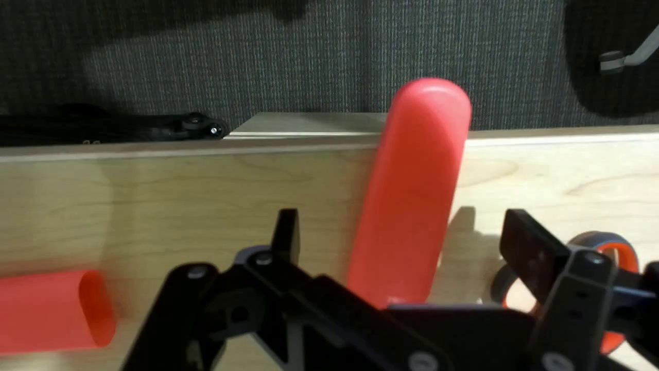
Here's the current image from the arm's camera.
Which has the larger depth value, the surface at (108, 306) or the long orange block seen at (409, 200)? Looks like the surface at (108, 306).
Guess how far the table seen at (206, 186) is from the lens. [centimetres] Estimated at 18.9 centimetres.
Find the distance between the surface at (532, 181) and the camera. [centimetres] About 18.8 centimetres from the camera.
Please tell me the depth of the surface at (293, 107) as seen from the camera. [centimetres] 96.1 centimetres or so.
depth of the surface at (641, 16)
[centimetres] Its depth is about 88.0 centimetres.
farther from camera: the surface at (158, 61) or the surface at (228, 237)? Farther: the surface at (158, 61)
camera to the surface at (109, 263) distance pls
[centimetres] It's about 20.1 centimetres away.
